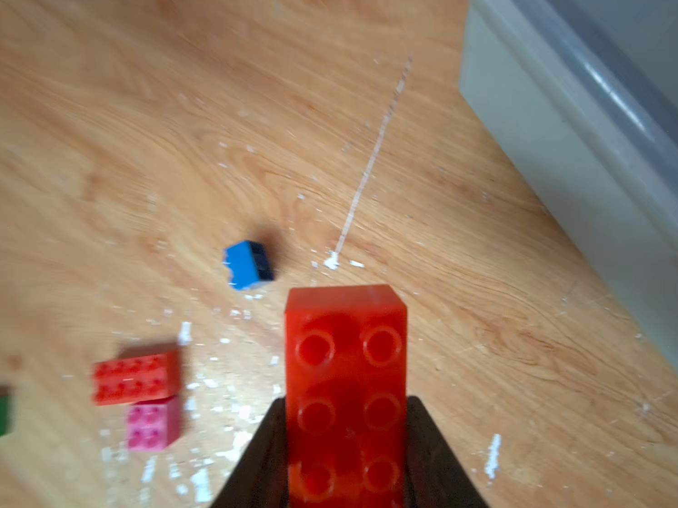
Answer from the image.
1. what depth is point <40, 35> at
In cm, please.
32.9 cm.
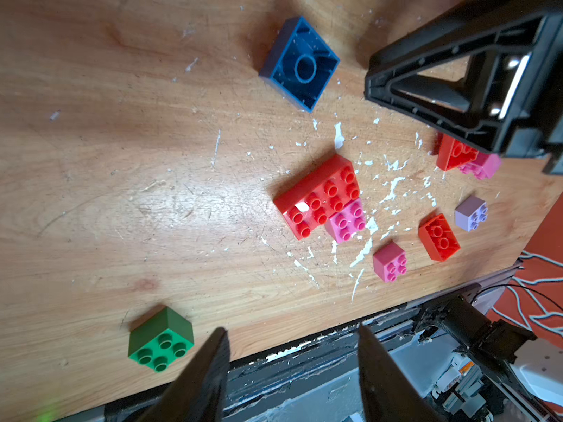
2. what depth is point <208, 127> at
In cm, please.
14.0 cm.
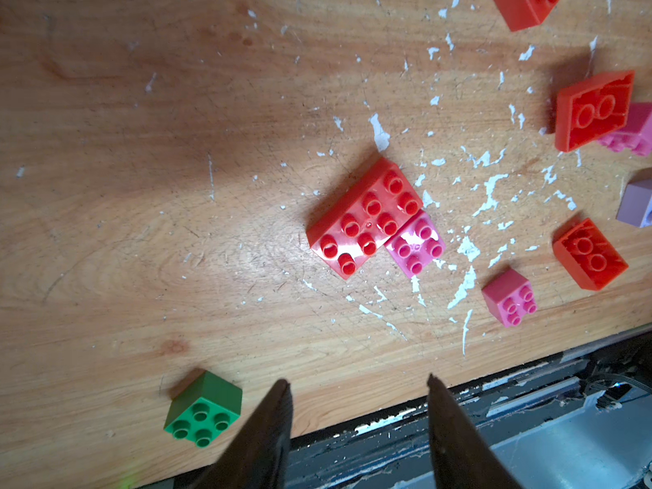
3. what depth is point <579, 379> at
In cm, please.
32.5 cm.
